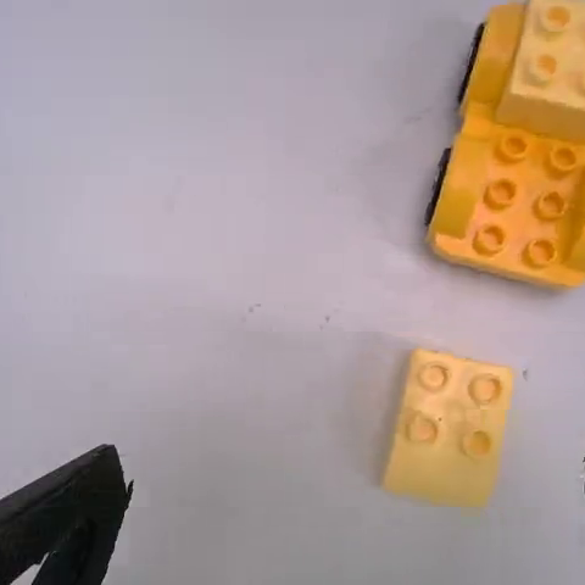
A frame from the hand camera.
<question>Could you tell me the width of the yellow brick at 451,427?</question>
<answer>1.3 in</answer>
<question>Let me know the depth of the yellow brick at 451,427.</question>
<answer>5.7 in</answer>
